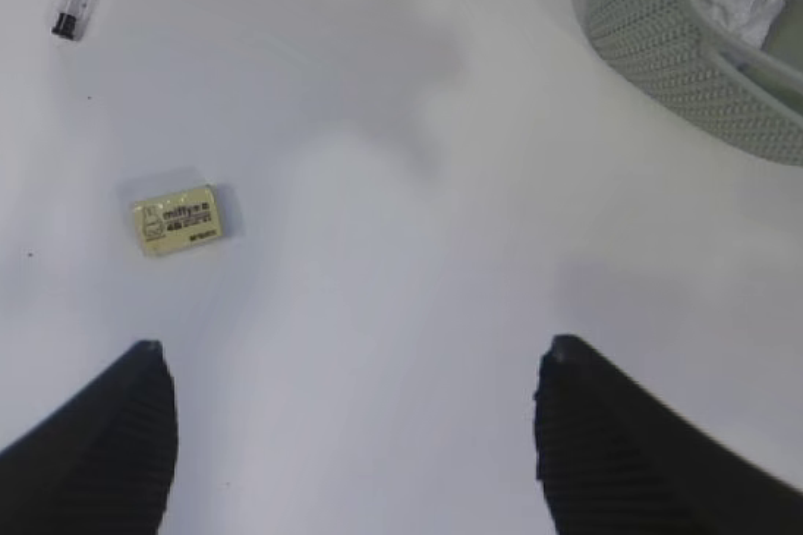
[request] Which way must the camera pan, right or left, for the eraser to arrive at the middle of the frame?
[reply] left
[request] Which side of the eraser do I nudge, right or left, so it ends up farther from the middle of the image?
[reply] right
